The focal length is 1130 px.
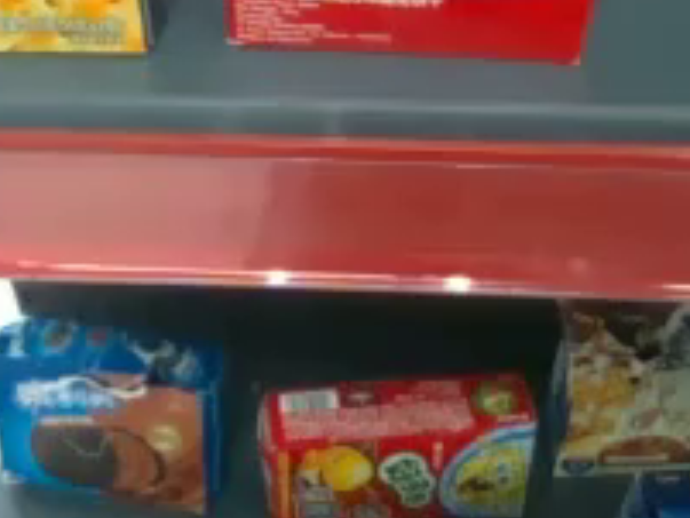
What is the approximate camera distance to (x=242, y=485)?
0.634 meters

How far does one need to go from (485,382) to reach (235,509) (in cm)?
15.9

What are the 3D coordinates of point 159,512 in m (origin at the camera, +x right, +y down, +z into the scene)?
(-0.106, 0.144, 0.626)

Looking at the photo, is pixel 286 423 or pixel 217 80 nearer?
pixel 217 80

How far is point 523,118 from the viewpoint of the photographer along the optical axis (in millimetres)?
293

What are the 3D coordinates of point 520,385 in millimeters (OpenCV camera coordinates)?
(91, 67, 596)

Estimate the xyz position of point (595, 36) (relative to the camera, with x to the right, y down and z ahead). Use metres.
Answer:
(0.067, -0.059, 0.315)

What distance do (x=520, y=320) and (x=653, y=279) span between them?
33.6 centimetres

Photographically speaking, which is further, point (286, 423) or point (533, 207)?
point (286, 423)

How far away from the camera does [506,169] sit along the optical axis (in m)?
0.291

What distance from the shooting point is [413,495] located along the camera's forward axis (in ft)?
1.986

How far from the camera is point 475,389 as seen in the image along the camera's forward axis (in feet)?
1.954

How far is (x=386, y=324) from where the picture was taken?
2.109 feet

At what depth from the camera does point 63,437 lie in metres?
0.612

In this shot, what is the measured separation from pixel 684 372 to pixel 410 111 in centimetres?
35.2

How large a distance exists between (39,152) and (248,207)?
0.055m

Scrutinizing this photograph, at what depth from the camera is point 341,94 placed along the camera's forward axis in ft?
0.969

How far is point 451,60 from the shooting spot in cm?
30.9

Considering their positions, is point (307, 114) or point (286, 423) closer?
point (307, 114)

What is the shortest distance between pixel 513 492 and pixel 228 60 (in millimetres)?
372

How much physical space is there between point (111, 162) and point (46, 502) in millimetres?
392
